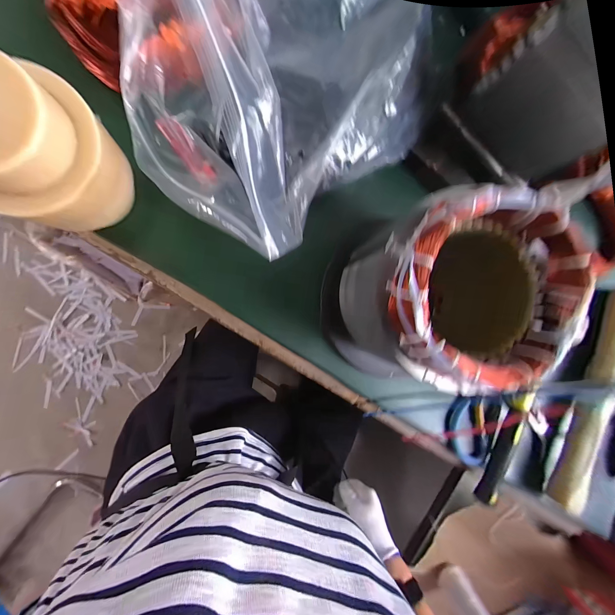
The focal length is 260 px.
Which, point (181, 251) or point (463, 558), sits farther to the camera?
point (463, 558)

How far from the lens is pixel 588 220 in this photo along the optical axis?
0.39m

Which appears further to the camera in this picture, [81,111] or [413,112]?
[413,112]

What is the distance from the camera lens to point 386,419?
36.3cm

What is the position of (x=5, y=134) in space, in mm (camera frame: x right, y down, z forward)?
(-199, -114, 170)

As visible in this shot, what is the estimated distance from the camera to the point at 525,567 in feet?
1.82

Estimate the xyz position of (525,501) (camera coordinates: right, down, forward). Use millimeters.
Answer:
(334, 297, 396)

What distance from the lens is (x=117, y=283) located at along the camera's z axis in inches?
32.24

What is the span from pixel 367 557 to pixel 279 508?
88mm

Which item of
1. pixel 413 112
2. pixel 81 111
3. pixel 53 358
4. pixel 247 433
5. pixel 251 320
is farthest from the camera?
pixel 53 358

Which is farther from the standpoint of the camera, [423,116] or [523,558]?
[523,558]

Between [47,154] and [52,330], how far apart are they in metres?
1.11

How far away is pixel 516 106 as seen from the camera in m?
0.41

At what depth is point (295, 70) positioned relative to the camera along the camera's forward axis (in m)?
0.25

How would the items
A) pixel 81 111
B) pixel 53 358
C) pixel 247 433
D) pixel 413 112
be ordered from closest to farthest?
1. pixel 81 111
2. pixel 413 112
3. pixel 247 433
4. pixel 53 358

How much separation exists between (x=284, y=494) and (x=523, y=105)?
2.047 feet

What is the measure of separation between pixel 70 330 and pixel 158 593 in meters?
1.18

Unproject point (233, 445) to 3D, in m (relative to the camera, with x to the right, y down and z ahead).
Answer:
(-0.115, 0.213, 0.401)

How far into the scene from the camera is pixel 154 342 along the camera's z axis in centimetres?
102.8

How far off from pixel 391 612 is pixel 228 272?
454 mm

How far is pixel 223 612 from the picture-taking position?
0.15 meters

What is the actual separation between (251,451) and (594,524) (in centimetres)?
61.9

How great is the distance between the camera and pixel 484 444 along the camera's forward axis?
373mm
